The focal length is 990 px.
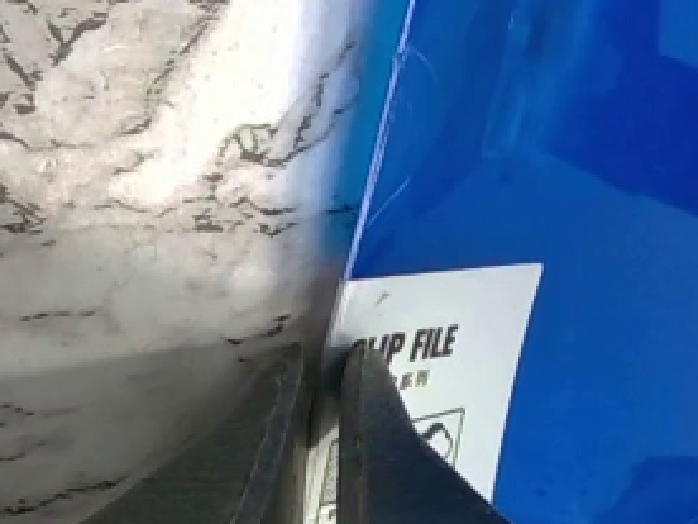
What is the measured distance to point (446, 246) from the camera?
0.168 metres

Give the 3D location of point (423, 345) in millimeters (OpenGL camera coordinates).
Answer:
(13, -14, -170)

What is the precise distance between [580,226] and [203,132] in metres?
0.094

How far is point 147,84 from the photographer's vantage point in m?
0.121

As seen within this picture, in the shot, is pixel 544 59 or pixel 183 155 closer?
pixel 183 155

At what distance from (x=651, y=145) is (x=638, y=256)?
2.6 cm

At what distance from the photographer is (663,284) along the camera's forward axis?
0.755 ft

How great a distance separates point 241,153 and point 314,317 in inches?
1.28

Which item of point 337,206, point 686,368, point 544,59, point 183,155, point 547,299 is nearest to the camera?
point 183,155

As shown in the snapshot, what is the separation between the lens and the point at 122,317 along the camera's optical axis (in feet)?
0.426

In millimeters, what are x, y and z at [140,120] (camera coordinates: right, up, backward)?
(-26, 17, -122)

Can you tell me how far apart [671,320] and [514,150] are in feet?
0.287

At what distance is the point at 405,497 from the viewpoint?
0.089 metres

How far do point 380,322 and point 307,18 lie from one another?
51 mm

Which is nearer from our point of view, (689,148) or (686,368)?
(689,148)

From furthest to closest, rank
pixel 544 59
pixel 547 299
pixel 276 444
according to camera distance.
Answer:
pixel 547 299
pixel 544 59
pixel 276 444

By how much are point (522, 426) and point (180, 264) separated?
99mm

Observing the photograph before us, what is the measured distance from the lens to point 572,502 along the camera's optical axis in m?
0.234

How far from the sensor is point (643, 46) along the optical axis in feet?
0.630

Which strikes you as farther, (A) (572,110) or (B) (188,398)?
(A) (572,110)

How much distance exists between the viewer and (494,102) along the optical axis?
166mm

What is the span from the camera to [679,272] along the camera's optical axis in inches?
9.19

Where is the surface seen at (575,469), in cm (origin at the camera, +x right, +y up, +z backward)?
(5.3, -4.8, -23.0)
